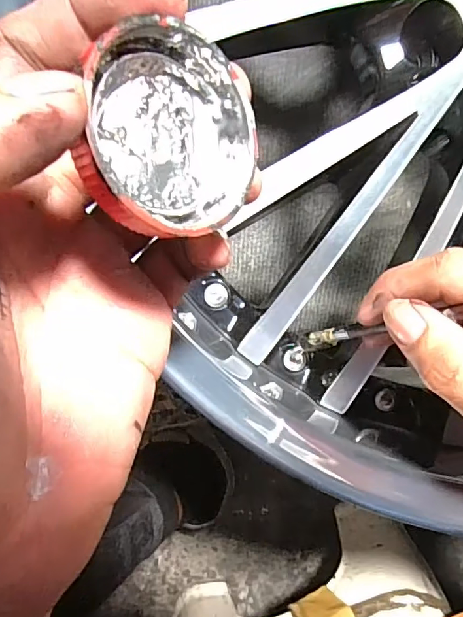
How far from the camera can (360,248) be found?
260mm

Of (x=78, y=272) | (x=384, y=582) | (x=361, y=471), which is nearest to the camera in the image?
(x=78, y=272)

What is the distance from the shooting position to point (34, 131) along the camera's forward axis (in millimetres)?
79

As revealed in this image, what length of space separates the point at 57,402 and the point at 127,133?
0.07 meters

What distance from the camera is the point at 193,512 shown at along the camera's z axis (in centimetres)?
51.5

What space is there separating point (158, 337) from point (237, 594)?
0.63 m

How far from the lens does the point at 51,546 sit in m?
0.11

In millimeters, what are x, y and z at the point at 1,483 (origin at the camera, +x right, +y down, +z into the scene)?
(-43, 33, 90)

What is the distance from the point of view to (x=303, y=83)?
17.41 inches

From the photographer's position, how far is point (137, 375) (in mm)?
136

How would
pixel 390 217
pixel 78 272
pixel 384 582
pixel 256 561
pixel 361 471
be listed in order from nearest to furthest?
pixel 78 272
pixel 361 471
pixel 390 217
pixel 384 582
pixel 256 561

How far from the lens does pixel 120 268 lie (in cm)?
14.2

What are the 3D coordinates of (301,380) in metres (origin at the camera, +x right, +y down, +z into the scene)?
(0.039, 0.040, 0.269)

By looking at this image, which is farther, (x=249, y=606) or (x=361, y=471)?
(x=249, y=606)

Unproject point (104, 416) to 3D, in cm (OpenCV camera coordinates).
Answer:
(-3.3, 2.8, 12.6)

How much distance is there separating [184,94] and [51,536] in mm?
107

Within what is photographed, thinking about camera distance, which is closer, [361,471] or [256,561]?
[361,471]

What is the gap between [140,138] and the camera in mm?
110

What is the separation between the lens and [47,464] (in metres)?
0.11

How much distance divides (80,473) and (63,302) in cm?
4.4

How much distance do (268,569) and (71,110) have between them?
69.2 centimetres

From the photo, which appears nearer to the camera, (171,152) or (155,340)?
(171,152)

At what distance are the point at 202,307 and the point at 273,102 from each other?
10.67 inches
